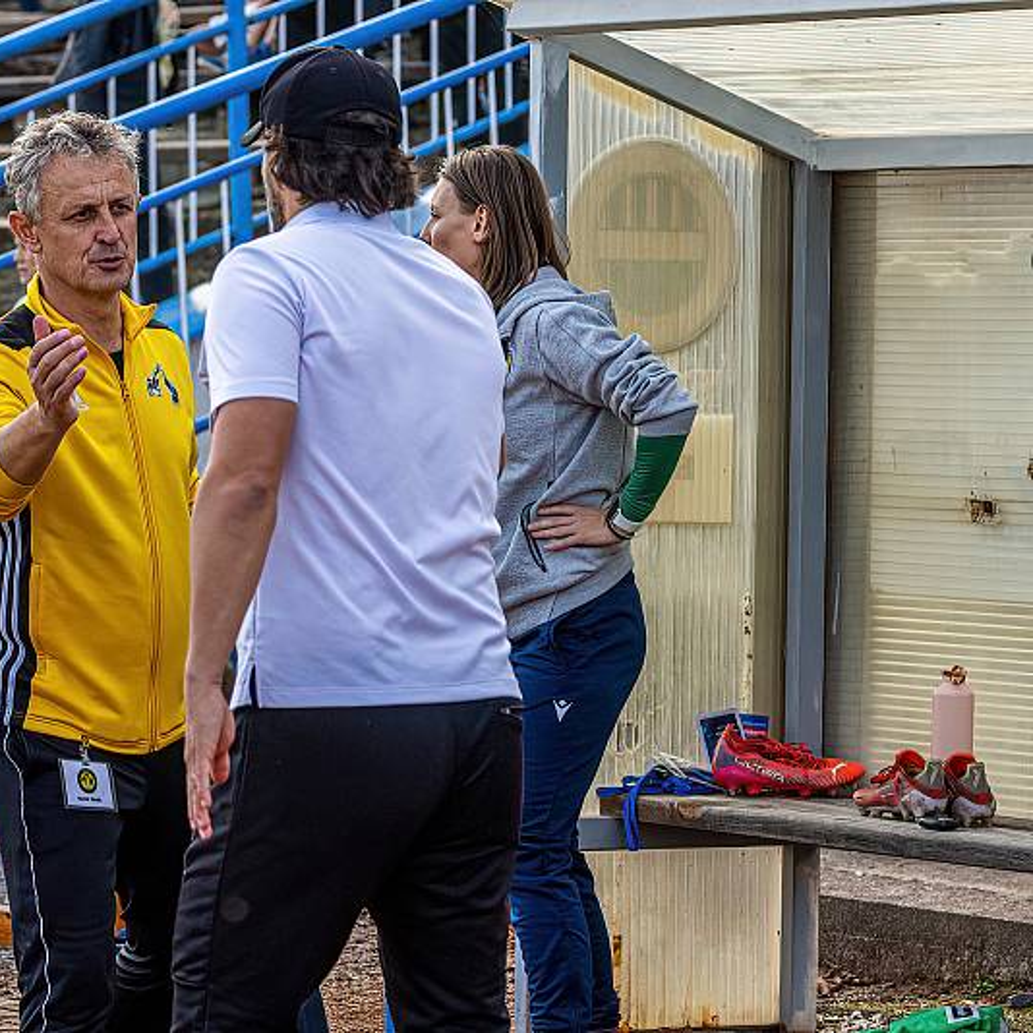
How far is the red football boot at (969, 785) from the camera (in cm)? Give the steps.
Edge pixels: (964, 753), (975, 827)
Actual size: about 14.3 cm
Size in the image = sqrt((975 - 964)^2 + (827 - 753)^2) = 75 px
Focal length: about 5240 px
Depth = focal length * actual size / size in the image = 5240 * 14.3 / 75 = 999.1 cm
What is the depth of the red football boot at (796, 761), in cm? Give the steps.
Edge pixels: (715, 747), (858, 782)
Actual size: about 30.0 cm
Size in the image = sqrt((858 - 715)^2 + (782 - 747)^2) = 147 px
Depth = focal length * actual size / size in the image = 5240 * 30.0 / 147 = 1069.4 cm
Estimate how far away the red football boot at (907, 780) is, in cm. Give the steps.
Edge pixels: (852, 795), (950, 795)
Actual size: about 19.0 cm
Size in the image = 950 - 852 = 98 px
Depth = focal length * actual size / size in the image = 5240 * 19.0 / 98 = 1015.9 cm
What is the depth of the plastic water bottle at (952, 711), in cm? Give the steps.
Edge pixels: (954, 664), (951, 756)
Actual size: about 19.5 cm
Size in the image = sqrt((954 - 951)^2 + (756 - 664)^2) = 92 px
Depth = focal length * actual size / size in the image = 5240 * 19.5 / 92 = 1110.7 cm
